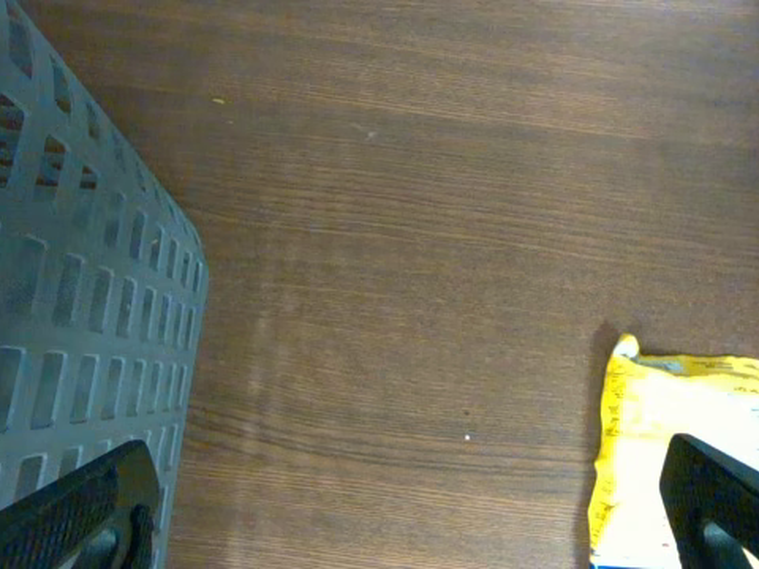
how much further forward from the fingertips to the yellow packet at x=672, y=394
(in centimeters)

20.7 cm

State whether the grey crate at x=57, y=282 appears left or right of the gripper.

Left

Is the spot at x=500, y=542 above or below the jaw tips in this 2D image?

Below

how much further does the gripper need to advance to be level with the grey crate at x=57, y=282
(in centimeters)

10.4 cm

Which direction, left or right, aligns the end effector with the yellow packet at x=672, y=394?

Right

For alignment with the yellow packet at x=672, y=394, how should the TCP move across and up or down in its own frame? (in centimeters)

Right: 17.6 cm, down: 14.5 cm

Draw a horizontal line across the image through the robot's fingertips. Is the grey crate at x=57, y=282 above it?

Yes

